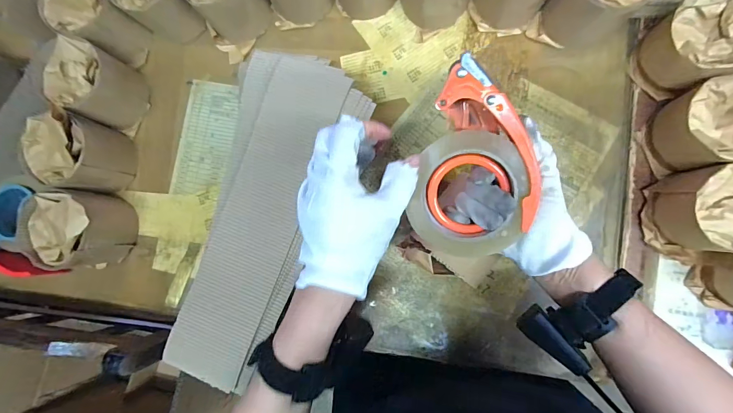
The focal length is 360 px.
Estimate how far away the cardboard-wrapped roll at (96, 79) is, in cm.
52.6
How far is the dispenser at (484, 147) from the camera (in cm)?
33.7
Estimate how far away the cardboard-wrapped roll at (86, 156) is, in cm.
52.3
